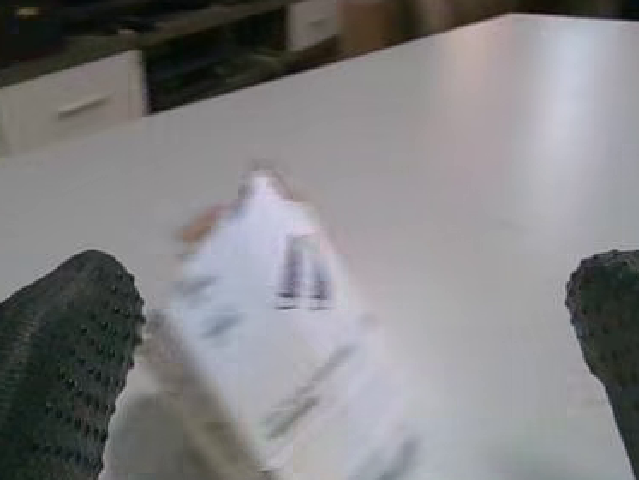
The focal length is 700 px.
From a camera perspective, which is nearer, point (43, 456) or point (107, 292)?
point (43, 456)

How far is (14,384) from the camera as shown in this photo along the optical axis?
6.6 cm

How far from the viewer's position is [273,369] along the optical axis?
0.248 metres

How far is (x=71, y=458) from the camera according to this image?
0.076 m

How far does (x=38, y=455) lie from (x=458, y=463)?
0.216m

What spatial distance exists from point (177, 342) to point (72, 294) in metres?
0.158

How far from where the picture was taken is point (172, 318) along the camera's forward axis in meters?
0.236

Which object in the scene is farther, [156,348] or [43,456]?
[156,348]

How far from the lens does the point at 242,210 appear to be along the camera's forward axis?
26.3 centimetres

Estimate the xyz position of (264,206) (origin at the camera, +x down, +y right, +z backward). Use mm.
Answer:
(-13, -21, -270)

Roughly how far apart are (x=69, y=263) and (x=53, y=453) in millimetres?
29

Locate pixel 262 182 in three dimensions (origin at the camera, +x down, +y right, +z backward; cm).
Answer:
(-2.3, -2.2, -27.5)

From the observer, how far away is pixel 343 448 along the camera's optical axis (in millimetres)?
253

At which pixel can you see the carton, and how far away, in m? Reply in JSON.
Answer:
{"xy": [285, 355], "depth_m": 0.253}

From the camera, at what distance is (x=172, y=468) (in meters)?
0.260

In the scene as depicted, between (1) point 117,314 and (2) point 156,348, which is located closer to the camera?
(1) point 117,314

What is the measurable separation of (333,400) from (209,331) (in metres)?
0.054

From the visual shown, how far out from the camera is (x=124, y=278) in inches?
3.89
